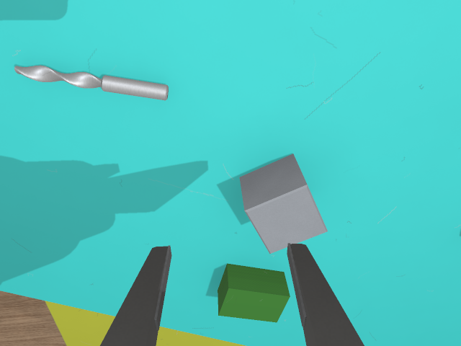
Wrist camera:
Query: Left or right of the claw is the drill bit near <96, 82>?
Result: left
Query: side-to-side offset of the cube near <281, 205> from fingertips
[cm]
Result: right by 2.9
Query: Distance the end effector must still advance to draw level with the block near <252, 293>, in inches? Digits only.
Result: 2.5
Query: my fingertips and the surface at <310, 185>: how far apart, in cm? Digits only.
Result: 10.8
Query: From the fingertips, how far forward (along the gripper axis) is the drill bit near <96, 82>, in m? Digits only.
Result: 0.079
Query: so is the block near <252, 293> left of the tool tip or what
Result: No.
